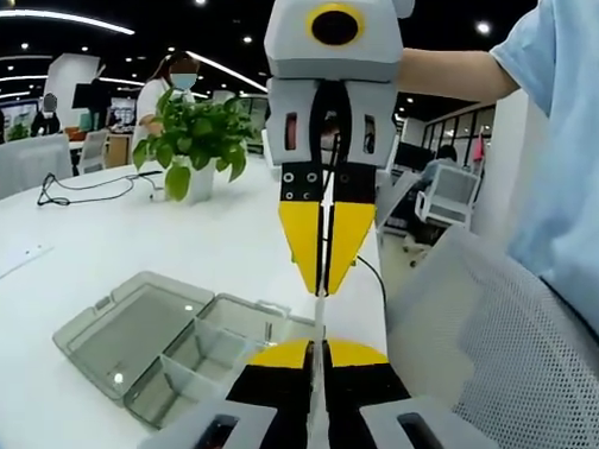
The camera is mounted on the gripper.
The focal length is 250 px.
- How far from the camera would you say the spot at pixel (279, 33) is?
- 10.0 cm
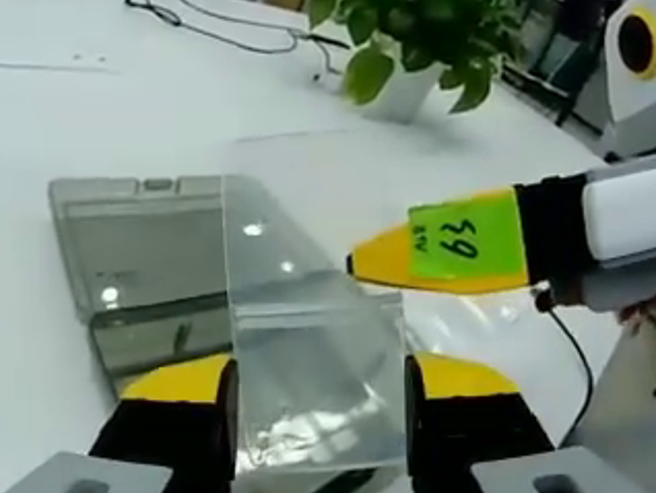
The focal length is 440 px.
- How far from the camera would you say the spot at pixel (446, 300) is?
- 37.2 cm
